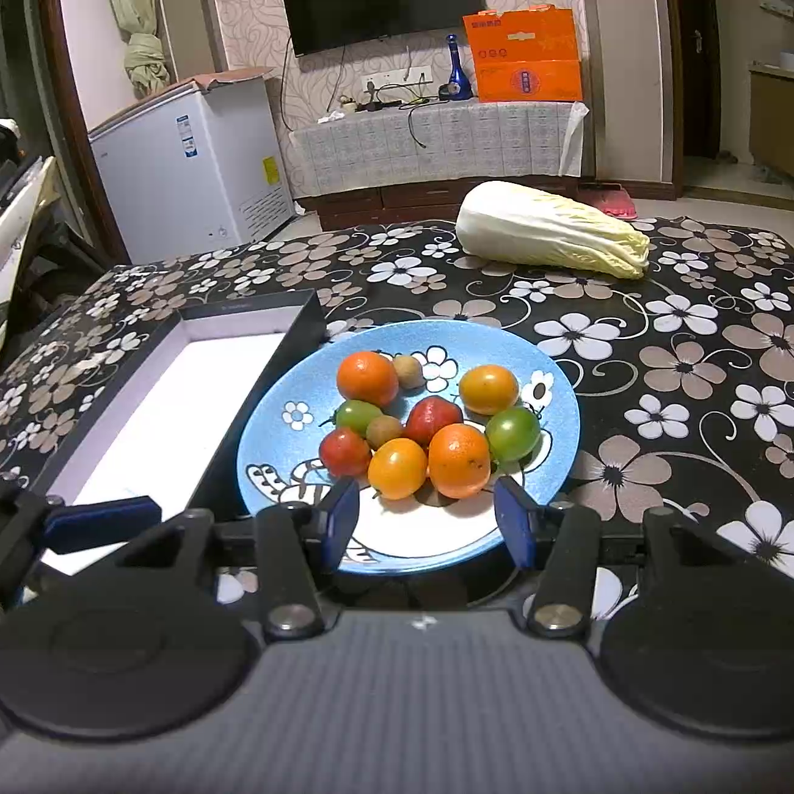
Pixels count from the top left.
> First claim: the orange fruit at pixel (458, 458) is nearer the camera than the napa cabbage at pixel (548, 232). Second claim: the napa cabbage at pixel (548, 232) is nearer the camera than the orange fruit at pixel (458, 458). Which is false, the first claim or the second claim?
the second claim
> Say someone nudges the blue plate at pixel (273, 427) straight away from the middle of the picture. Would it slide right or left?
left
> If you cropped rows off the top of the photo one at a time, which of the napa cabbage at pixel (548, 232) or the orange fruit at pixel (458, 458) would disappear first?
the napa cabbage
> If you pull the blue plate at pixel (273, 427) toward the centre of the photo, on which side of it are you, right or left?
right
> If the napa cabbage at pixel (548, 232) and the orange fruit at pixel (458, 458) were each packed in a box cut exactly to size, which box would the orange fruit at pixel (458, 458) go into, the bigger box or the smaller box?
the smaller box
